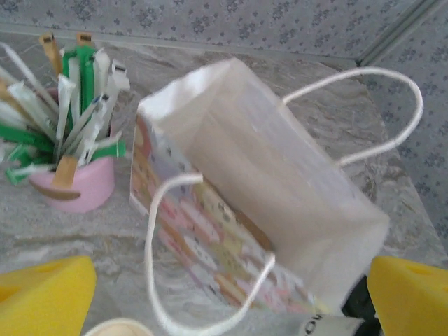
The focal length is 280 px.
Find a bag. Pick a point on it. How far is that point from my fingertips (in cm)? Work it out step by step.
Where the fingertips would meet: pixel (231, 271), depth ≈ 9.3 cm
Bag: pixel (217, 122), depth ≈ 33.6 cm
Forward = object depth − fingertip depth = 33.6 − 9.3 = 24.3 cm
Right of the fingertips ≈ -1.4 cm
Down from the fingertips ≈ -9.1 cm
Total distance = √(forward² + right² + down²) = √(24.3² + (-1.4)² + (-9.1)²) = 26.0 cm
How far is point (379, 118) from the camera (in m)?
0.753
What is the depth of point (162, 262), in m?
0.419
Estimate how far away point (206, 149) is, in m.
0.394
